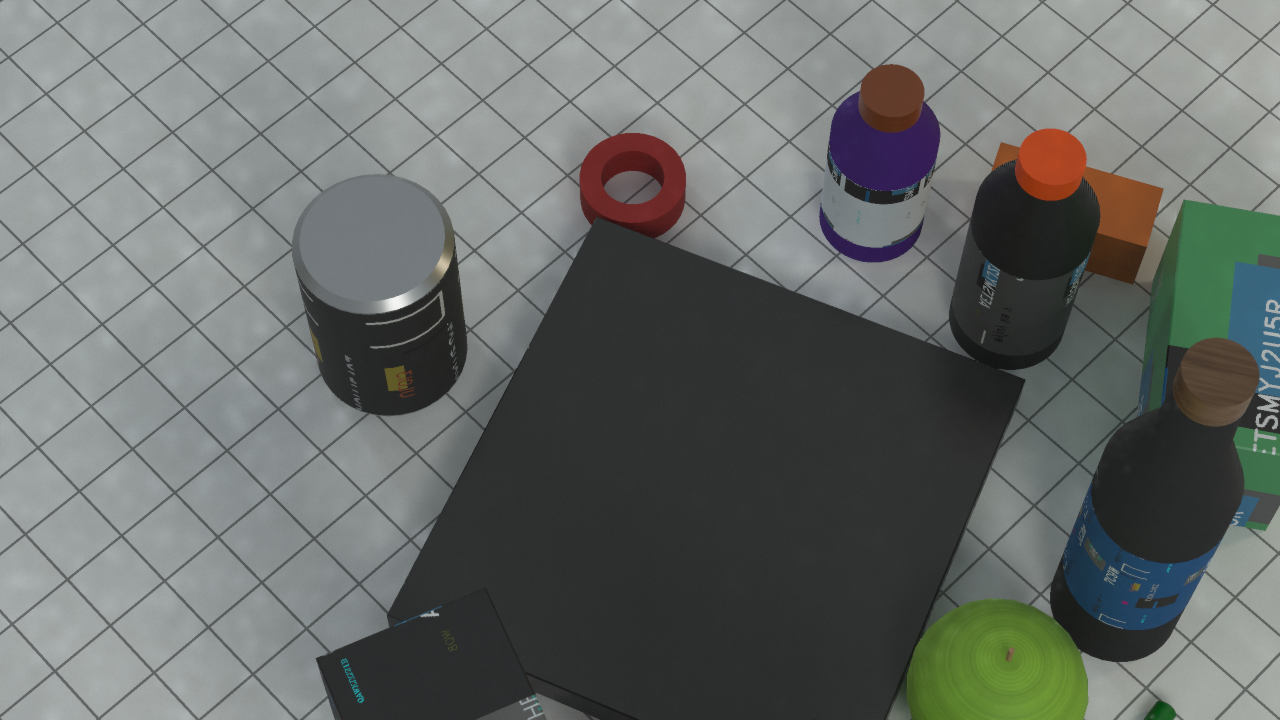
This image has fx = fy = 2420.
Q: Which sits in front relative to the camera, the bottle near (879,167) or the surface at (404,690)?
[1] the surface at (404,690)
[2] the bottle near (879,167)
A: [1]
Q: Depth of the can near (382,293) from the viewer?
[1] 1.744 m
[2] 1.084 m
[3] 0.419 m
[4] 0.674 m
A: [2]
Q: What's the z-distance of the surface at (425,562) from the camera?
[1] 0.690 m
[2] 1.816 m
[3] 1.119 m
[4] 2.948 m
A: [3]
Q: Is the surface at (677,348) less than 0.5 m from the camera?
[1] Yes
[2] No
A: [2]
Q: Find the depth of the surface at (11,161).
[1] 1.795 m
[2] 1.246 m
A: [2]
